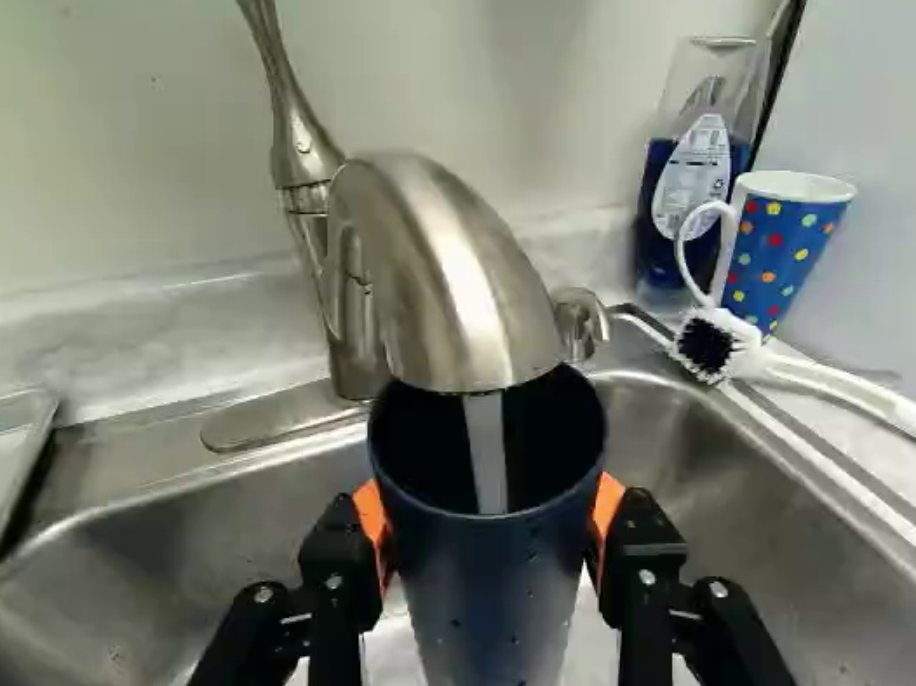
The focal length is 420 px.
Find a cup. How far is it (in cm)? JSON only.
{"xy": [781, 216], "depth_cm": 33.3}
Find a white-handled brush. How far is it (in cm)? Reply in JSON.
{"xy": [720, 347], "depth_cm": 35.5}
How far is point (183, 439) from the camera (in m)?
0.332
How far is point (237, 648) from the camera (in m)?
0.104
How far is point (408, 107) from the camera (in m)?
0.343
